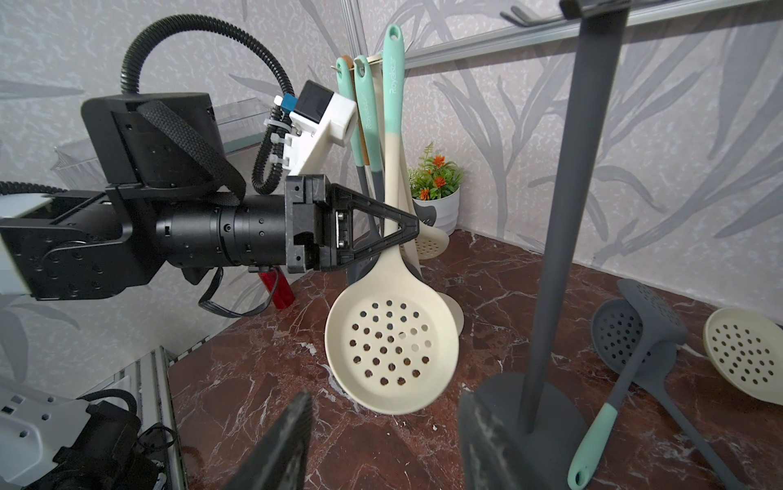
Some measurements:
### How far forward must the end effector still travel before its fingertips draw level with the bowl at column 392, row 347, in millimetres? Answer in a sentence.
The forward offset of the bowl at column 392, row 347 from the gripper's fingertips along the gripper's axis is 96 millimetres.

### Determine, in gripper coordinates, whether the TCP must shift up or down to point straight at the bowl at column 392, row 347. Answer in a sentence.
For pointing at the bowl at column 392, row 347, the required vertical shift in the gripper frame is down.

